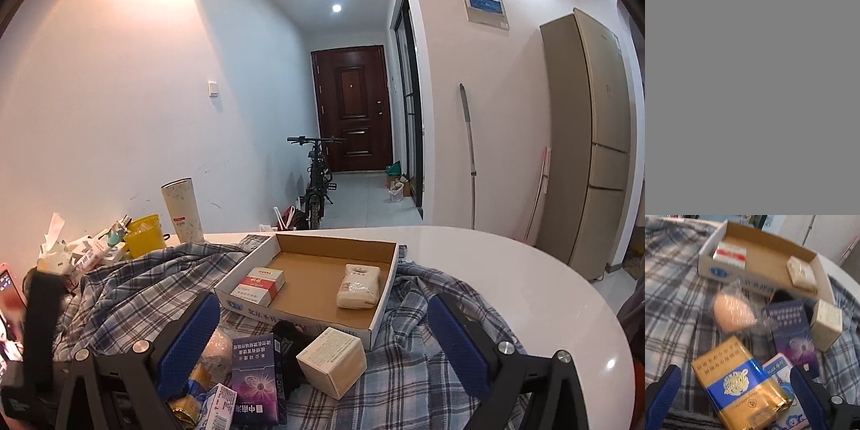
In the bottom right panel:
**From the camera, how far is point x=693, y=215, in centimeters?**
140.5 centimeters

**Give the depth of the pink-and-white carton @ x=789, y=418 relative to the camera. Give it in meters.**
0.121 meters

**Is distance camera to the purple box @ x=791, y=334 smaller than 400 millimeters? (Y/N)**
Y

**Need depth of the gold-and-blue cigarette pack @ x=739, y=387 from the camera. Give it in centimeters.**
11.9 centimeters

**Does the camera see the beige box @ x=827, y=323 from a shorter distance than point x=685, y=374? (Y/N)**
N

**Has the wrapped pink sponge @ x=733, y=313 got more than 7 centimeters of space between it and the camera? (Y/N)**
Y

